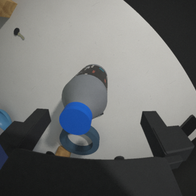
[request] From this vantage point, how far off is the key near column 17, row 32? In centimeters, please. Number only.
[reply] 20.4
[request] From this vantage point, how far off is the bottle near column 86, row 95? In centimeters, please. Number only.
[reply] 11.9
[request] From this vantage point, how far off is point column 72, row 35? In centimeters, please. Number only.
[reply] 20.9
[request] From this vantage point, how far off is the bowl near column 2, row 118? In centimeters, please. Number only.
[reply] 31.9
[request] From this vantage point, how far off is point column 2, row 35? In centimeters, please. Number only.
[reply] 20.8
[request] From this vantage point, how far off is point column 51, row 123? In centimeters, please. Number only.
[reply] 30.5
